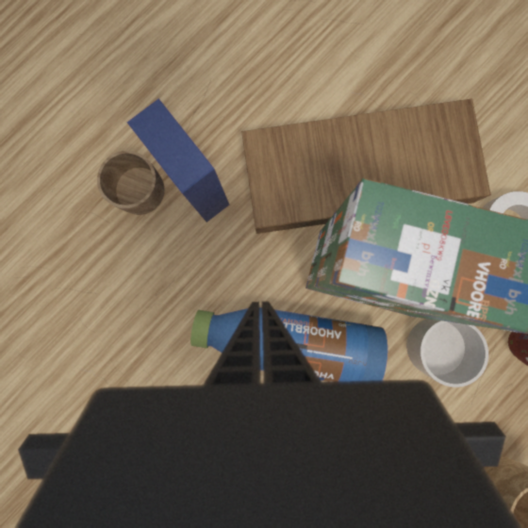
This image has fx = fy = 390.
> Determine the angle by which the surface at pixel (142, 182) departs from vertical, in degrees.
90
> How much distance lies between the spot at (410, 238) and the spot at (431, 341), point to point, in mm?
187
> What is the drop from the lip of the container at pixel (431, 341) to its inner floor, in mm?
31
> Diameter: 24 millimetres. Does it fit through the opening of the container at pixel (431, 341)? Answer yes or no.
yes
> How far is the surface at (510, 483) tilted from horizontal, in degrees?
89
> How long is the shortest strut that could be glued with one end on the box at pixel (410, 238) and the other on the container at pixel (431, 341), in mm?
6
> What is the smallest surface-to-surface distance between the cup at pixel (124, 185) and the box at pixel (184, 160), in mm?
6
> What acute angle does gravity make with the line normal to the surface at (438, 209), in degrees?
0
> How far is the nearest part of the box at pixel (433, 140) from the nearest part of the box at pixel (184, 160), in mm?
20
